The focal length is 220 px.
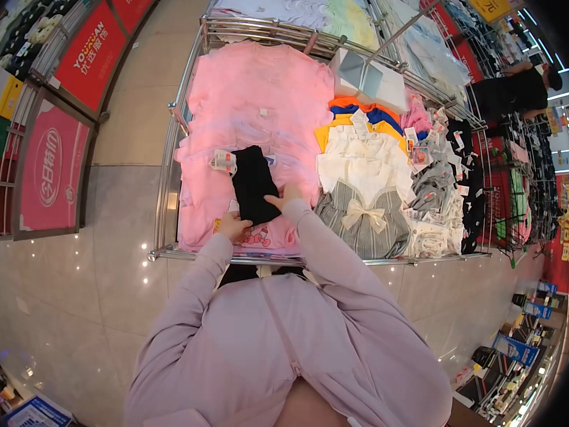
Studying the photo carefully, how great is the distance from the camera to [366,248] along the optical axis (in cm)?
67.5

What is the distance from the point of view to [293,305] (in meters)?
0.357

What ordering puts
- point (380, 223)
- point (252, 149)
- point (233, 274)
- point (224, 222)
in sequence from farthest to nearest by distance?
point (233, 274) > point (380, 223) > point (252, 149) > point (224, 222)

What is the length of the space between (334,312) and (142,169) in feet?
4.881

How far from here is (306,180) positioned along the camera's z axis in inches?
23.23

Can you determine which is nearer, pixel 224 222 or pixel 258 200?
pixel 224 222

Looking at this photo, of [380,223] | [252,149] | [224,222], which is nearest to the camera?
[224,222]

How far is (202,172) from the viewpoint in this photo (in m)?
0.546

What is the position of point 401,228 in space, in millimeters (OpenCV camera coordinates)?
(410, 51, 684)

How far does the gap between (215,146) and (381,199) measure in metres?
0.537

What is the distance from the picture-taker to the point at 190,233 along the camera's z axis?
54.8 centimetres

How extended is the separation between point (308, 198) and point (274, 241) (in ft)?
0.499

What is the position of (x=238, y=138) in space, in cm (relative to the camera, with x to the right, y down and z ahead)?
(-12.5, -20.9, 57.1)

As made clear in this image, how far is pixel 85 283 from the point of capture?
3.399 ft

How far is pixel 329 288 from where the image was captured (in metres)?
0.400

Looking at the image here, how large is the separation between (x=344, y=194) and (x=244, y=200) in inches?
11.82

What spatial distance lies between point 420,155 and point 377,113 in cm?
22.8

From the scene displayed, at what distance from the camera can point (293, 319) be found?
31.2 centimetres

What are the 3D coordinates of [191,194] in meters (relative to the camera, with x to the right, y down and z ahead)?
(-0.246, -0.052, 0.543)

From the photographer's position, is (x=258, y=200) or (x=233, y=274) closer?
(x=258, y=200)

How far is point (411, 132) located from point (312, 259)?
2.163ft

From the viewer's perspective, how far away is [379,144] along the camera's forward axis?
0.674 m
